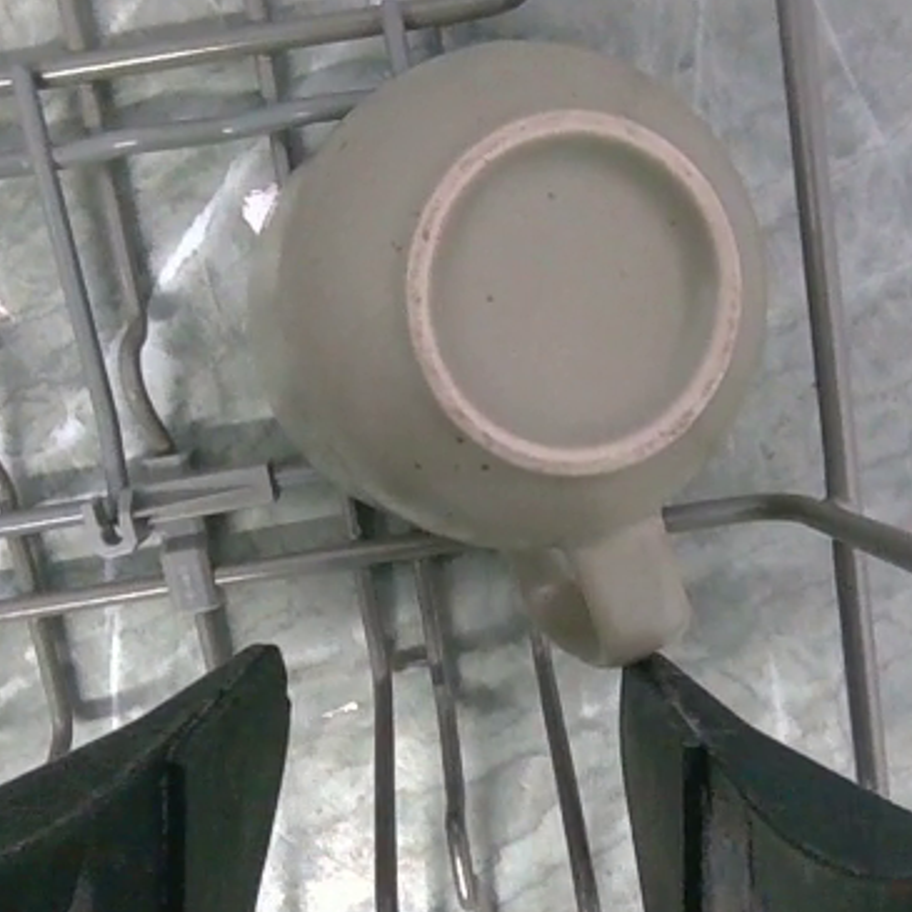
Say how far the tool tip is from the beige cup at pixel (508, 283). 6.4 cm.
